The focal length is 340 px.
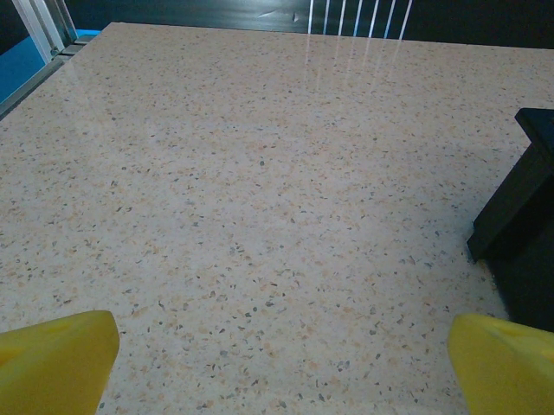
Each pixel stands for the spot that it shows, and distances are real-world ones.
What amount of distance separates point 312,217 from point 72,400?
15.9 centimetres

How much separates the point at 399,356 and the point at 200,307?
0.328 feet

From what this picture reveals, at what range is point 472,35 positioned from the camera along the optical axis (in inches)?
16.06

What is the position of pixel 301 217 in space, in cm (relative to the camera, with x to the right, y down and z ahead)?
(1.6, 0.7, 21.4)

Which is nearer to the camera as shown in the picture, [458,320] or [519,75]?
[458,320]

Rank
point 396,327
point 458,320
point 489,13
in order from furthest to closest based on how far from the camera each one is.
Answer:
point 489,13 → point 396,327 → point 458,320

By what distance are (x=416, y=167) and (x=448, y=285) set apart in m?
0.098

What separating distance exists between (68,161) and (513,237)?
0.936 feet

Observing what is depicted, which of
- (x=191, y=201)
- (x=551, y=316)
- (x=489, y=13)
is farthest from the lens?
(x=489, y=13)

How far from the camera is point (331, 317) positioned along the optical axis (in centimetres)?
17.0

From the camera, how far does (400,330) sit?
0.167 m

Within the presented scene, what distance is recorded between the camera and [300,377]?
151 millimetres

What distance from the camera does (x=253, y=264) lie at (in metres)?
0.190

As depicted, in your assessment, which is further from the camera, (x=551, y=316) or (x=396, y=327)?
(x=396, y=327)

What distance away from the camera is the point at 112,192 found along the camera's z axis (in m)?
0.224

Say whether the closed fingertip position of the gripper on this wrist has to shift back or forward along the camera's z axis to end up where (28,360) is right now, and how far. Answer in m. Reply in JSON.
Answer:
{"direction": "back", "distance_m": 0.028}

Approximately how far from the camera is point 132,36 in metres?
0.394

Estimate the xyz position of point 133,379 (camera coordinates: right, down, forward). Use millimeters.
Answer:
(-64, 77, 149)

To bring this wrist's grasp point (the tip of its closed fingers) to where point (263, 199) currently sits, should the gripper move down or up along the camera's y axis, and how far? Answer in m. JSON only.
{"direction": "up", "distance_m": 0.039}

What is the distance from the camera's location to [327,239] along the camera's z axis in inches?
7.99

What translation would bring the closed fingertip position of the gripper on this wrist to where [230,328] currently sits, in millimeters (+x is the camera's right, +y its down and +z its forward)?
(-24, 25, 72)

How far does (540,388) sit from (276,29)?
44.5 cm

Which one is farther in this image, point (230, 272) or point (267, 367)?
point (230, 272)

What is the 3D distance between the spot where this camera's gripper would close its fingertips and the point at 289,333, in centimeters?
7.7

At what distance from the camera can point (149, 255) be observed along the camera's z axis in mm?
192

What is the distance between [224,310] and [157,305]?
0.035 m

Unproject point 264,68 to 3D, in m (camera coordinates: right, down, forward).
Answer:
(-0.013, -0.143, 0.347)
